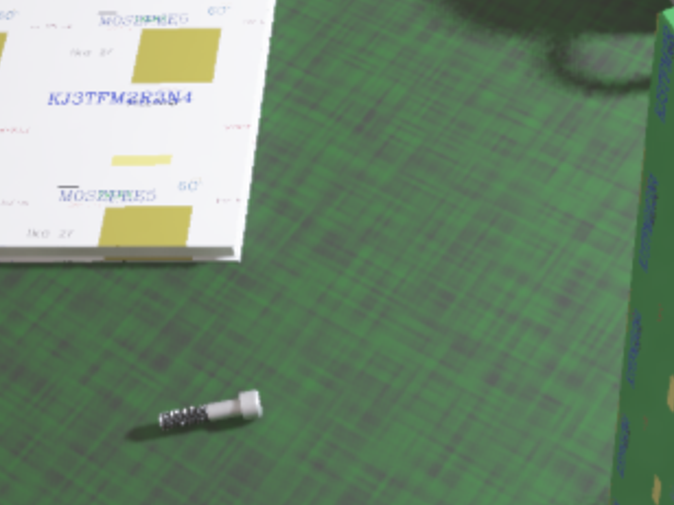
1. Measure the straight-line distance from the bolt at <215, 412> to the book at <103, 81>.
About 207 mm.
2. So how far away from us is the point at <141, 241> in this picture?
About 687 mm.
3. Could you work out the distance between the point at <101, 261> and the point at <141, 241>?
About 26 mm.
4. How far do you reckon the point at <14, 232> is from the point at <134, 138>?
About 77 mm.
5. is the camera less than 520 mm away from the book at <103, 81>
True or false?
False.
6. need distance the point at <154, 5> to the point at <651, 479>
About 407 mm.
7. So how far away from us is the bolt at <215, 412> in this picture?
About 634 mm.
